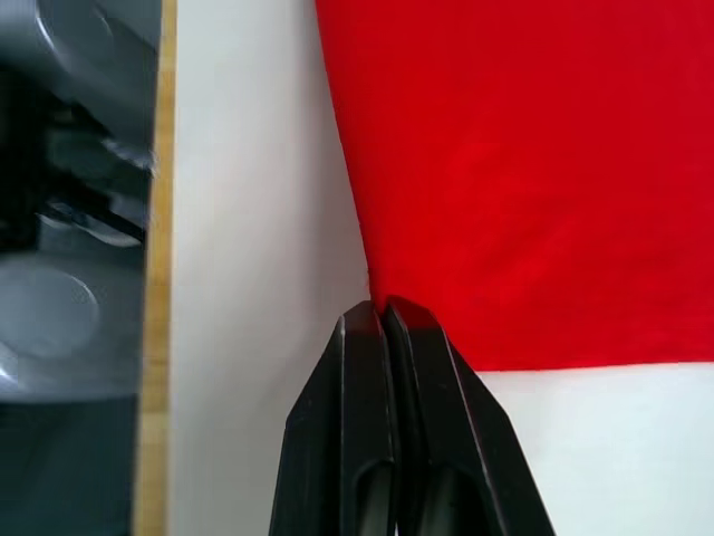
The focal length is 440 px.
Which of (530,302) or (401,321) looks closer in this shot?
(401,321)

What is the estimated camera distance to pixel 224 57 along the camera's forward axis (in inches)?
6.26

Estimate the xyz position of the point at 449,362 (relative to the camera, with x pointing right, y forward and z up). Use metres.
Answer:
(0.015, 0.069, -0.016)

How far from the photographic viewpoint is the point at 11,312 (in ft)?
0.909

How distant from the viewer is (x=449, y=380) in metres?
0.066

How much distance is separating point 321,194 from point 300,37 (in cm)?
7.1

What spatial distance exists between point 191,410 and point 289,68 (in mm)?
119

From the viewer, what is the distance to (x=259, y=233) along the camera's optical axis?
0.428ft

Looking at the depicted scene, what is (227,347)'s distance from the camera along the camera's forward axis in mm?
117

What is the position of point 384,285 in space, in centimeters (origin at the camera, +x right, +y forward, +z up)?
(0.7, 11.9, -0.6)

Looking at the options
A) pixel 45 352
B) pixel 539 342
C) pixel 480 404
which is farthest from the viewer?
pixel 45 352

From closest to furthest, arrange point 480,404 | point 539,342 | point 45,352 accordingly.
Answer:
1. point 480,404
2. point 539,342
3. point 45,352

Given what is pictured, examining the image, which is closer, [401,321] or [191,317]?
[401,321]

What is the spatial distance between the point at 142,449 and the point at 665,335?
0.477 ft

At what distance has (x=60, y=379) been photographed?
0.887 feet

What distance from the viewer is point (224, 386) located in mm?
112

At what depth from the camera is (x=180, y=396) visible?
0.111 meters

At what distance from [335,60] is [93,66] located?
11.63 inches

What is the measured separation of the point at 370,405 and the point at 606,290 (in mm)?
95

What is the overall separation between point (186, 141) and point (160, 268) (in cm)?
4.5

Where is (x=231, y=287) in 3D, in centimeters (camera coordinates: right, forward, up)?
(-3.6, 12.4, -0.7)

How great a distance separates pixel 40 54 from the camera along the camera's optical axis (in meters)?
0.324

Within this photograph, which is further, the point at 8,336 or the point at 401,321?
the point at 8,336
